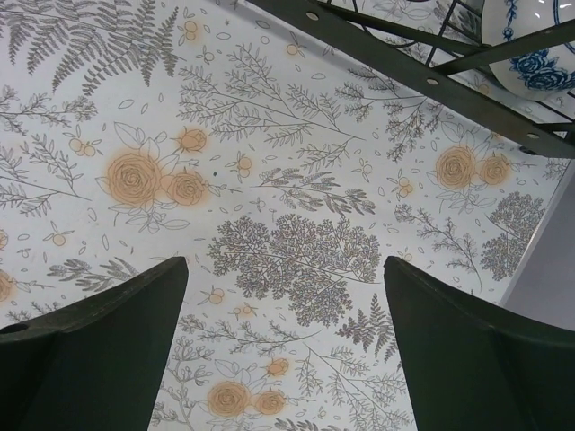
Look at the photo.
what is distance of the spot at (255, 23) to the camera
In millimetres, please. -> 270 mm.
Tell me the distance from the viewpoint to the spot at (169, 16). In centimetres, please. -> 26.0 cm from the camera.
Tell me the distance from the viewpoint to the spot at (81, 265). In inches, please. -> The depth is 11.3 in.
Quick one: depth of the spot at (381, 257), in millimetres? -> Somewhere near 329 mm.
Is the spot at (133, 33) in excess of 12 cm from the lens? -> Yes.
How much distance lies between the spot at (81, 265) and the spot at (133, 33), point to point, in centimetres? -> 18.5 cm or so.
